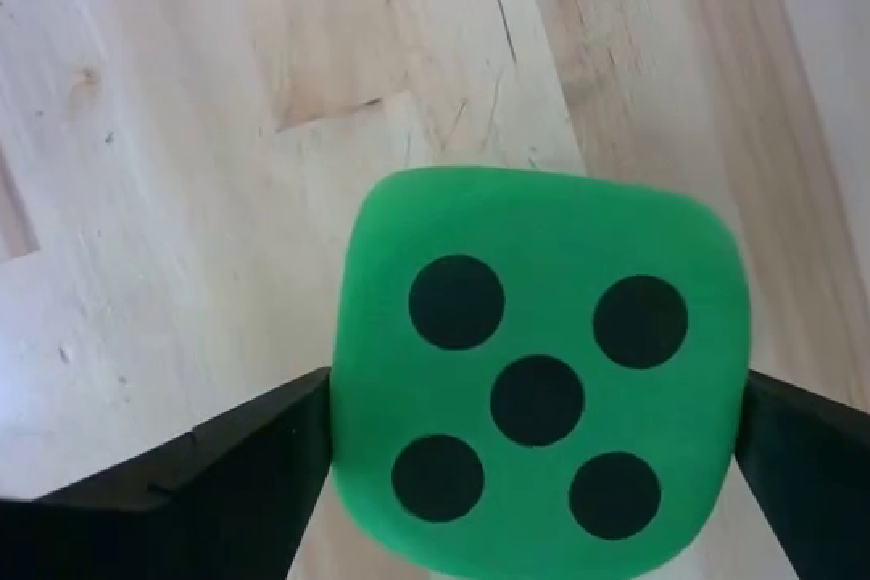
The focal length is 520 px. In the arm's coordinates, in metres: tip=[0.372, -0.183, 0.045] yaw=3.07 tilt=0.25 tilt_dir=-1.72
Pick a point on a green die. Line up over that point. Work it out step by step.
Green die: pixel (543, 345)
Going straight down, the gripper lands at: (534, 386)
Error right in the picture ≈ 0.000 m
Error up in the picture ≈ 0.012 m
Picture right, in the arm's axes = (cos(yaw), sin(yaw)) = (cos(3.07), sin(3.07)) = (-0.997, 0.072)
Picture up, in the arm's axes = (-sin(yaw), cos(yaw)) = (-0.072, -0.997)
Move = error right × picture right + error up × picture up = 0.000 × (-0.997, 0.072) + 0.012 × (-0.072, -0.997) = (-0.001, -0.012) m
New position = tip + move = (0.372, -0.183) + (-0.001, -0.012) = (0.371, -0.195) m
Distance to move = √((-0.001)² + (-0.012)²) = 0.012 m
Lined up before moving (within 0.02 m)? 0.012 < 0.02, so yes
